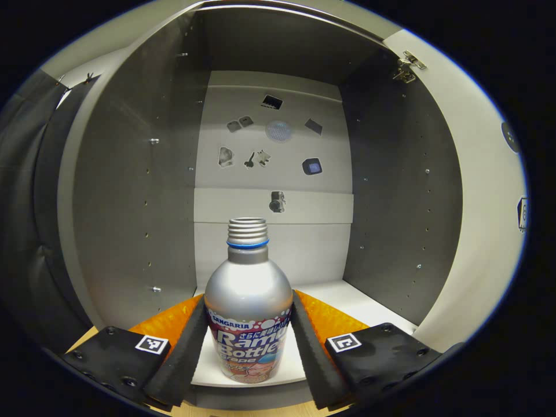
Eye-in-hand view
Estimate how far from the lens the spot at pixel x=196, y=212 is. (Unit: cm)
34.0

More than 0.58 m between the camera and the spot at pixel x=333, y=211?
no

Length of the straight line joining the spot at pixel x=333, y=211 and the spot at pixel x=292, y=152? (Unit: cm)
17.5

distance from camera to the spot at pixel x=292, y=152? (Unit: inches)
15.4

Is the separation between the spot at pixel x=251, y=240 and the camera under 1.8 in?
no

